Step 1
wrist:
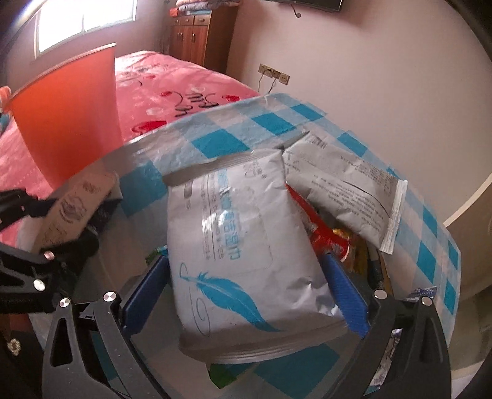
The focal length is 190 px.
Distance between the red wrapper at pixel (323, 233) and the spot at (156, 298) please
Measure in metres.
0.112
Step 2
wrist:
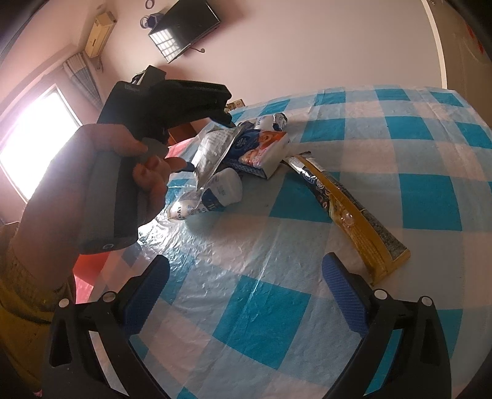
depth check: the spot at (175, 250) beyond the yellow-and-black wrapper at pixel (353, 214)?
Yes
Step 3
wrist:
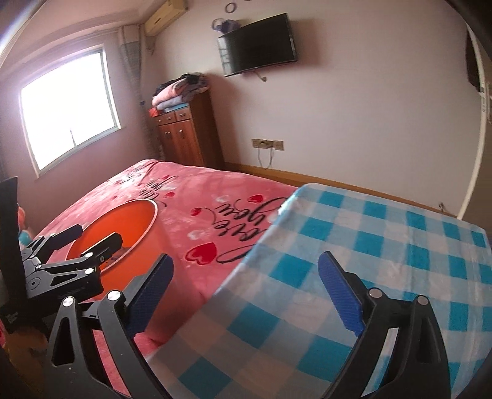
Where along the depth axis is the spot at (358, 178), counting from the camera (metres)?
1.317
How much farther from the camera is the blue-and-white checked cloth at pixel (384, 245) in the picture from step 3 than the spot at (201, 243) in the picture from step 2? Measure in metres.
0.098
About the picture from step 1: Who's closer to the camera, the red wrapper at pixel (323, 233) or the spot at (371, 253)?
red wrapper at pixel (323, 233)
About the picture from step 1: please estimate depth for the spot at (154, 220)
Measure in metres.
0.159
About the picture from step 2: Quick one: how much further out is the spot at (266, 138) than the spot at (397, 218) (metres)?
0.088
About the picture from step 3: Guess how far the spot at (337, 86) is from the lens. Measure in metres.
1.031
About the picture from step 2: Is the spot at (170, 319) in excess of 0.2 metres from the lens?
No
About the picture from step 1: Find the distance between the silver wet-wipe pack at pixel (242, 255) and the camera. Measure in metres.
0.092
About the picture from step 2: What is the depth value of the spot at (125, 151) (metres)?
0.111
